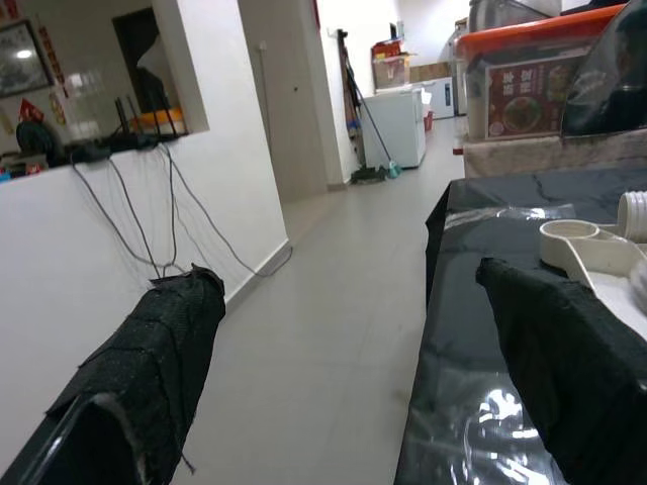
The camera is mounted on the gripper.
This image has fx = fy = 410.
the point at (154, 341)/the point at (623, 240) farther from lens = the point at (623, 240)
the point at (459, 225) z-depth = 22.1 inches
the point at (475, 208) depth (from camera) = 24.0 inches
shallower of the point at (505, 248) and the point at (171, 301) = the point at (171, 301)
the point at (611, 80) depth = 37.9 inches
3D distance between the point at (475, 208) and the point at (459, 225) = 2.7 inches
